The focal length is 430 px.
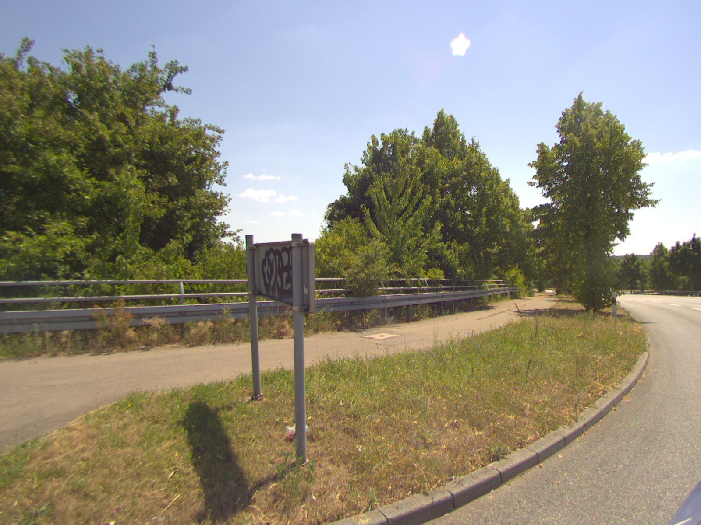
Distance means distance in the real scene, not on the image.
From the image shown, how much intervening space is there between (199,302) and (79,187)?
3.11 metres

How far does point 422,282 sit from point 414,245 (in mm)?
1242

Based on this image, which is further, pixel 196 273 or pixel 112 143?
pixel 112 143

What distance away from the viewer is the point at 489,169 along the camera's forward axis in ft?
60.6

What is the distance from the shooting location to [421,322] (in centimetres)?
1155

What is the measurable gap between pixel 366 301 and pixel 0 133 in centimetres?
822

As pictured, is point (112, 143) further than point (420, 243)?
No

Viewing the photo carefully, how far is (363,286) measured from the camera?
10.4 metres

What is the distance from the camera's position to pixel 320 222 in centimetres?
1976

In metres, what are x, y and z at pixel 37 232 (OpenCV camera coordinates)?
(-5.29, -0.48, 7.65)

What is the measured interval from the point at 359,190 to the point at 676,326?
11032 millimetres

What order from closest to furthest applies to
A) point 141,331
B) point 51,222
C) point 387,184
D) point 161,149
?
1. point 141,331
2. point 51,222
3. point 161,149
4. point 387,184

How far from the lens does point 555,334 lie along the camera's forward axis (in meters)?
7.91

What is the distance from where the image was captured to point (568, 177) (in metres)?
16.7

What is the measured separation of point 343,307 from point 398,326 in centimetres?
144

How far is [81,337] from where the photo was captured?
7.18 metres

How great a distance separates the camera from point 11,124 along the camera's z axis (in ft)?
28.4

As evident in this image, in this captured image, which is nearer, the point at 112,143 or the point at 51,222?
the point at 51,222

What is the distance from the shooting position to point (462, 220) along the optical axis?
1761 centimetres

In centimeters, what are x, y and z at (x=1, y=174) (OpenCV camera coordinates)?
(-712, -174, 927)

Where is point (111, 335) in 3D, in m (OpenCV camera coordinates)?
(-3.95, 1.17, 7.45)

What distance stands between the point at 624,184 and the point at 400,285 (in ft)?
31.7

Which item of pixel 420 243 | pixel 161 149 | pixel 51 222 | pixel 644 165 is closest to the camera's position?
pixel 51 222
